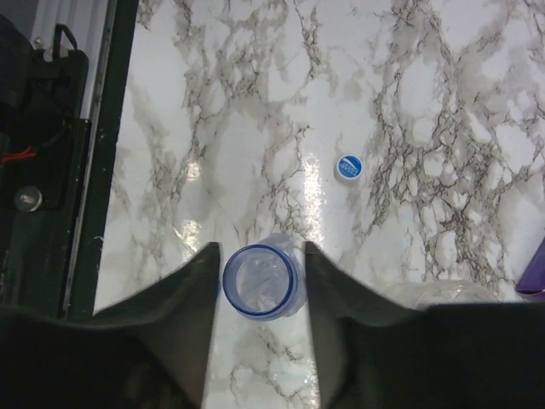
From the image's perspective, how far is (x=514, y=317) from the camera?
3.3 cm

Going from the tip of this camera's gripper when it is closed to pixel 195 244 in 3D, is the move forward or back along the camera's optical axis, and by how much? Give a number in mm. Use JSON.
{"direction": "forward", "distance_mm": 208}

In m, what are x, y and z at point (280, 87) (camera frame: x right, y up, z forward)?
(0.007, 0.141, 0.396)

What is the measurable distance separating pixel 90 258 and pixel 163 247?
0.081 m

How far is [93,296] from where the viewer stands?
13.74 inches

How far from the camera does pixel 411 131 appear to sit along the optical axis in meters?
0.380

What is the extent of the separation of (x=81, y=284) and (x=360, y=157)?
33.3 centimetres

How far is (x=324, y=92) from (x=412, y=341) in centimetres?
38.3

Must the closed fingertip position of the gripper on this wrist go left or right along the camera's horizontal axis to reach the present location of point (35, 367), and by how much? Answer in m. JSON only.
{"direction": "left", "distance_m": 0.026}

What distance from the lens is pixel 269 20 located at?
41.8 centimetres

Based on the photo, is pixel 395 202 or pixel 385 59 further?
pixel 385 59

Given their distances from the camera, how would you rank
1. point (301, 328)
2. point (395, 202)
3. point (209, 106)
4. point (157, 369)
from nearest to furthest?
point (157, 369), point (301, 328), point (395, 202), point (209, 106)

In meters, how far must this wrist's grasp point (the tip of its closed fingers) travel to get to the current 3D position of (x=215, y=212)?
0.223

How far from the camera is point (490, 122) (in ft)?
1.248

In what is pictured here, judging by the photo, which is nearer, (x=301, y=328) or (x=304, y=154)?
(x=301, y=328)

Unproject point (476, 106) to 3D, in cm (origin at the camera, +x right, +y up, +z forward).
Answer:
(23.5, 11.7, 38.5)

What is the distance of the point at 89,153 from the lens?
1.276ft

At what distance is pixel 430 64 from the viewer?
1.309 ft

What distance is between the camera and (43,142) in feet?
1.209

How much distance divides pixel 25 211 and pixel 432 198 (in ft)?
1.459

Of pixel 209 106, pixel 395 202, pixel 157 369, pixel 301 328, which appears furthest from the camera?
pixel 209 106

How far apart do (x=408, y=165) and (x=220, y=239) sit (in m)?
0.222

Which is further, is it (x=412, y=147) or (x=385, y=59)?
(x=385, y=59)

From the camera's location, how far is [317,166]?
1.223ft

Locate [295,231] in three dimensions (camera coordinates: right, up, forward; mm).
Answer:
(22, -27, 357)

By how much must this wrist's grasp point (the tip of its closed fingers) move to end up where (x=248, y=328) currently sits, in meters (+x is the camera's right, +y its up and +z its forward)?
(-0.021, -0.103, 0.187)
